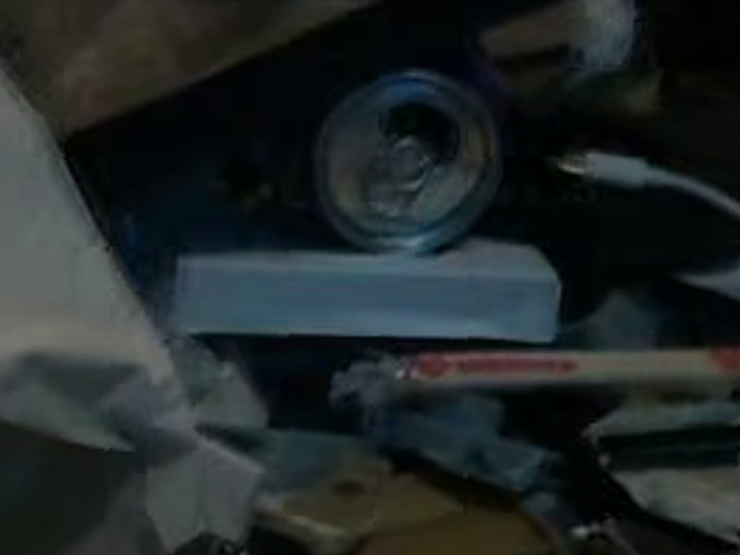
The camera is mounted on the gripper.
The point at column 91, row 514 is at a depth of 235 millimetres.
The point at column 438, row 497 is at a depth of 298 millimetres.
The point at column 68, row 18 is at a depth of 339 millimetres.
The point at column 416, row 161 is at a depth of 318 millimetres.
